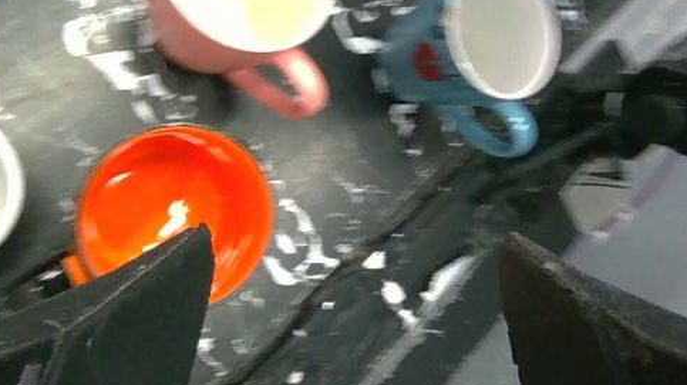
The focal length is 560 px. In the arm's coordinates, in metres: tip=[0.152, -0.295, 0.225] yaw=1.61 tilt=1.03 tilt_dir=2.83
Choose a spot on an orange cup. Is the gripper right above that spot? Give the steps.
Orange cup: at (172, 179)
Spot straight below the gripper: (181, 219)
Offset right in the image ≈ -0.009 m
Offset up in the image ≈ 0.022 m
Image right, in the arm's axes = (cos(yaw), sin(yaw)) = (cos(1.61), sin(1.61)) = (-0.039, 0.999)
Image up, in the arm's axes = (-sin(yaw), cos(yaw)) = (-0.999, -0.039)
Move = offset right * image right + offset up * image up = -0.009 * (-0.039, 0.999) + 0.022 * (-0.999, -0.039) = (-0.022, -0.010) m
Target = tip + move = (0.152, -0.295) + (-0.022, -0.010) = (0.130, -0.305) m
Distance to move = sqrt((-0.022)^2 + (-0.010)^2) = 0.024 m
Lined up (within 0.02 m)? 0.024 >= 0.02, so no
